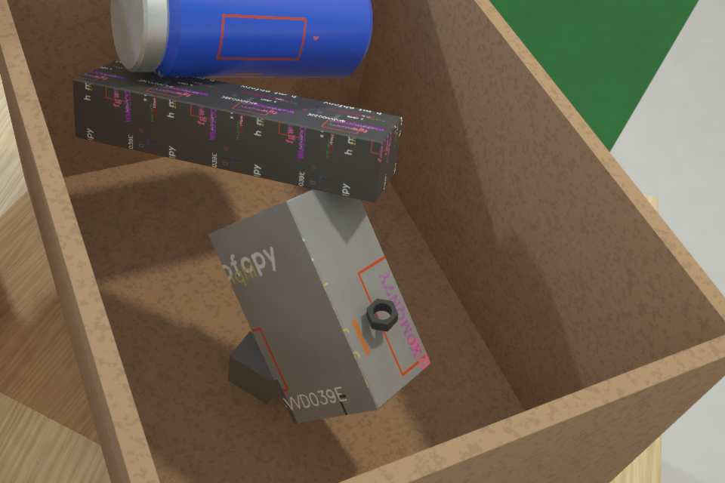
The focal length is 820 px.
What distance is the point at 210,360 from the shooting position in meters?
0.59

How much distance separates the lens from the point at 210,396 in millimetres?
574

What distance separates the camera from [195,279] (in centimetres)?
63.0

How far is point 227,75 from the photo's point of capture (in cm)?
51.6

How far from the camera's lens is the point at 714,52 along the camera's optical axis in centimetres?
224.7

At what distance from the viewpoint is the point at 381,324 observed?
46.8 cm

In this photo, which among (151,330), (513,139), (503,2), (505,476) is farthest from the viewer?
(503,2)

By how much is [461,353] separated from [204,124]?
0.28 metres

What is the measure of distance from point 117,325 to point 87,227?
0.09m

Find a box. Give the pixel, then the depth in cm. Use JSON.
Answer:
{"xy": [239, 129], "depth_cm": 47.0}

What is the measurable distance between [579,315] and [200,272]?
0.943 feet

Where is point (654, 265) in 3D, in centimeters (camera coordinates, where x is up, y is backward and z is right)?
(-1.3, -44.6, 15.9)

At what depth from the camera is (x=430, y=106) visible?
627 mm

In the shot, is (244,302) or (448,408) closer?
(244,302)

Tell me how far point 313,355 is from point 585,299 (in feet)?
0.57

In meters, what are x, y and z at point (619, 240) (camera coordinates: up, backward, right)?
(0.001, -0.467, 0.146)

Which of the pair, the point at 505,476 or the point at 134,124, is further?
the point at 134,124

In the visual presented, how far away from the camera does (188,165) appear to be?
698mm

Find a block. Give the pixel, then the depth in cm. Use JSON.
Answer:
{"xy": [251, 370], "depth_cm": 55.2}
